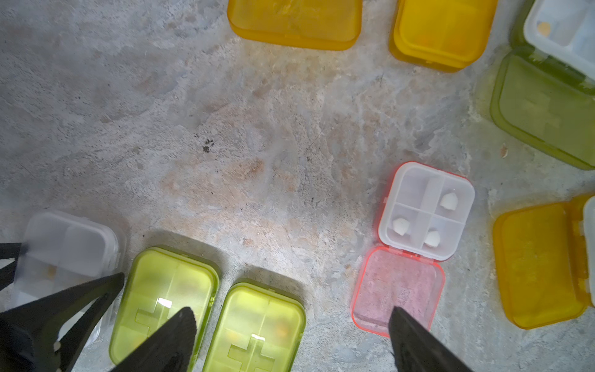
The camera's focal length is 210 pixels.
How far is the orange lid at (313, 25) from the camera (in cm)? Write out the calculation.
True size ≈ 9.9 cm
Endpoints: (230, 25), (361, 25)
Apparent size = 361 - 230 = 131 px
Distance = focal length × true size / apparent size = 210 × 9.9 / 131 = 15.9 cm
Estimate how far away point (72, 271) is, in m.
0.168
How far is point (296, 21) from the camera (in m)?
0.162
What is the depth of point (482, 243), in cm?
19.5
